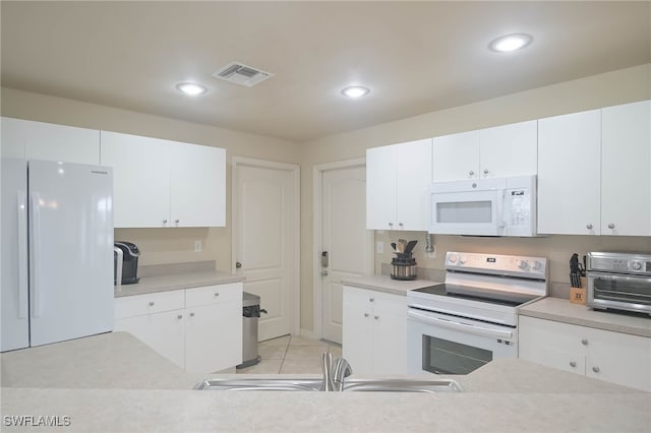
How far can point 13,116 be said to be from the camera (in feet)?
9.02

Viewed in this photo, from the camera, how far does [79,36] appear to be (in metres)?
1.97

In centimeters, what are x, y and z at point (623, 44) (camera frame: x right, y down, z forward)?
(164, -95, 207)

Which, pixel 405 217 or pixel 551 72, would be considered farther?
pixel 405 217

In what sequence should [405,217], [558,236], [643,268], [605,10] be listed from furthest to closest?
[405,217] → [558,236] → [643,268] → [605,10]

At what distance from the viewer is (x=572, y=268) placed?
249 centimetres

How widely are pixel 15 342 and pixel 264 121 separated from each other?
2.55 meters

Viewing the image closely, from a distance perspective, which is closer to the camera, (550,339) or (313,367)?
(550,339)

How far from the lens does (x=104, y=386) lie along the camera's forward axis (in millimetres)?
1198

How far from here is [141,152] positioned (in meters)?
3.11

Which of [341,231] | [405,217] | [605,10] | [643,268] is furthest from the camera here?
[341,231]

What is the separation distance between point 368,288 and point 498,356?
3.69ft

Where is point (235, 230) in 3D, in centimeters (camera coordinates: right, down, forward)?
(-99, 15, 412)

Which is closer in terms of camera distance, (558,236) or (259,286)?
(558,236)

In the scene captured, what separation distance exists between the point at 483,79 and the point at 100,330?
10.2ft

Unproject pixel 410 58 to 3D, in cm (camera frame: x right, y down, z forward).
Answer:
(51, -95, 225)

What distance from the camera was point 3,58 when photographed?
2238mm

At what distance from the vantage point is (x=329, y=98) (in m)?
2.99

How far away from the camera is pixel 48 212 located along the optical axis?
2.32 metres

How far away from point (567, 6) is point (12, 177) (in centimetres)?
307

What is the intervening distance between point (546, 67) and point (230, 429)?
2.68m

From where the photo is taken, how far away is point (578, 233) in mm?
2357

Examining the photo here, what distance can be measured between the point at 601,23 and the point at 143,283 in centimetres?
346
